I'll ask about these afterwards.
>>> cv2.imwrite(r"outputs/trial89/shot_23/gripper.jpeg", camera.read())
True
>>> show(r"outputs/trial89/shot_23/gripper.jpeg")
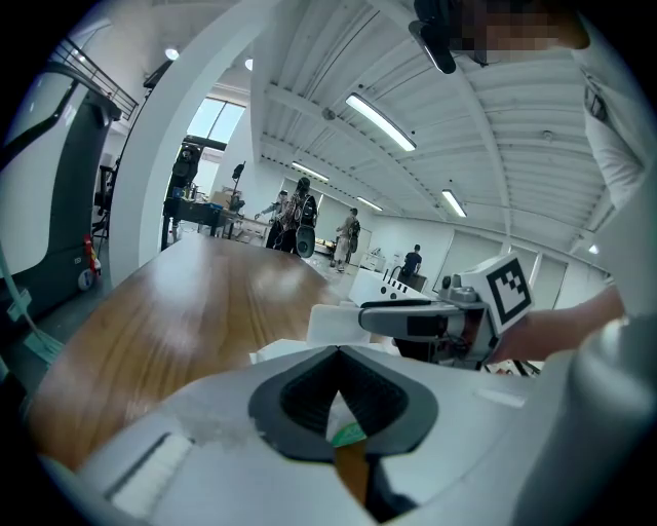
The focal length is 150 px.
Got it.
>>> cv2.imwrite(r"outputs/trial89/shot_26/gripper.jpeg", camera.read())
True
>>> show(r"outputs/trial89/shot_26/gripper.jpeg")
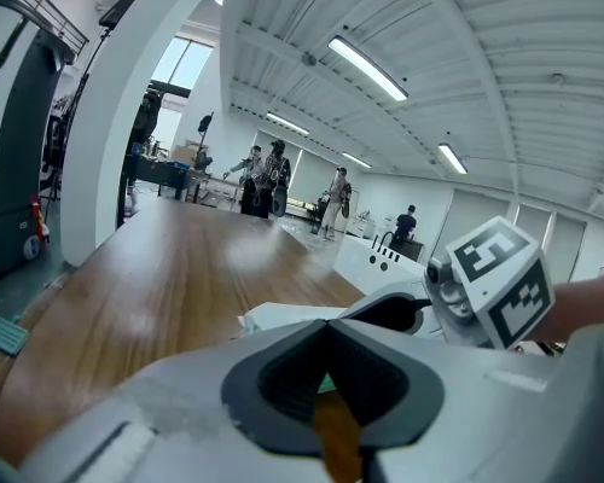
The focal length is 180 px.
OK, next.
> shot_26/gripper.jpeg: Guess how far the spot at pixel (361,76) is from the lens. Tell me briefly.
That's 1.93 m.
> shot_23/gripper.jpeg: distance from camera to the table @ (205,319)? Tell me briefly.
It's 0.21 m away.
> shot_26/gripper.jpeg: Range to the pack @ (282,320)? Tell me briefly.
Looks like 0.22 m.
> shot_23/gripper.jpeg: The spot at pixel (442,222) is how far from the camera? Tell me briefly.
It's roughly 3.98 m from the lens.
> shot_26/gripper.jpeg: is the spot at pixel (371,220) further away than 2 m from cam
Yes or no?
Yes
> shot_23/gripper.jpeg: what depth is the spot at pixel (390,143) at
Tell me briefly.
Roughly 2.22 m from the viewpoint.
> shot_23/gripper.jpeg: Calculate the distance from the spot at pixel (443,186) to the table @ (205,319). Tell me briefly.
Somewhere around 4.05 m.
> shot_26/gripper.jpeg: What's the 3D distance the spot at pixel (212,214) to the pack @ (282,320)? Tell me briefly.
Estimated: 0.68 m.
